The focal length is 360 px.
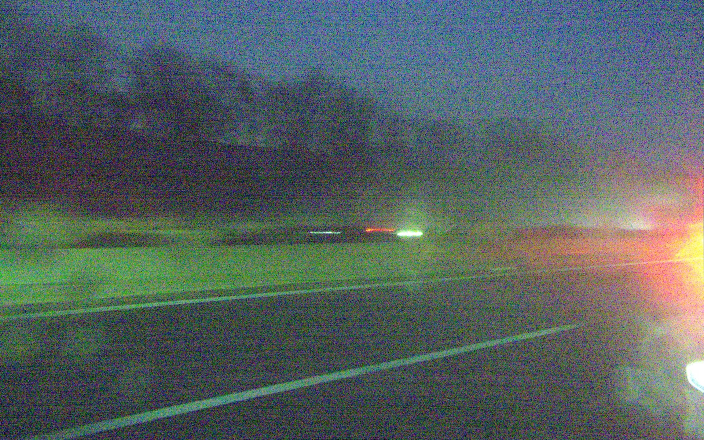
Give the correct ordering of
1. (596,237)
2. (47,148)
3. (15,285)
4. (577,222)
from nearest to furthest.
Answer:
1. (15,285)
2. (596,237)
3. (577,222)
4. (47,148)

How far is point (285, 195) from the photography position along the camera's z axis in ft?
139

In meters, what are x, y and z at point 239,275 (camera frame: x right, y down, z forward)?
(-2.59, 1.15, 8.13)

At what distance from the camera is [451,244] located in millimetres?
11505

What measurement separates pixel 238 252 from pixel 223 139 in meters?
42.4

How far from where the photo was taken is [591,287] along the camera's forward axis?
331 inches

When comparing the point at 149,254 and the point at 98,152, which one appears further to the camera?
the point at 98,152

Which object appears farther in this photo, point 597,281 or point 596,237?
point 596,237

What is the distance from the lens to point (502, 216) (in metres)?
53.4

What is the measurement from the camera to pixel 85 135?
40389mm

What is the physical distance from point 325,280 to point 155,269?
3.74 meters

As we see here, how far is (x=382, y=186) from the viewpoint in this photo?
42.8m

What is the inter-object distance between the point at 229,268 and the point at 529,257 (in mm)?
10466

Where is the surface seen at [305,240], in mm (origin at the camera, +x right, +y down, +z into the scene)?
(-1255, 428, 9145)

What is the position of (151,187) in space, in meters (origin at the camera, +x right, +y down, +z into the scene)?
(-18.61, -3.11, 33.10)

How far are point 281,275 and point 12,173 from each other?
107ft

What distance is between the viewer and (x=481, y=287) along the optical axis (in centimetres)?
816

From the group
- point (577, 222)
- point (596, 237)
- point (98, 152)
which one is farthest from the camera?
point (98, 152)

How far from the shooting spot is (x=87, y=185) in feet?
98.7

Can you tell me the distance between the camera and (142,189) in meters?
32.6

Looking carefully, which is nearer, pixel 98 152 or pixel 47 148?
pixel 47 148

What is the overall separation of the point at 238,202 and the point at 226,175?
107 inches

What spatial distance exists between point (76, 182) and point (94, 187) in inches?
49.6
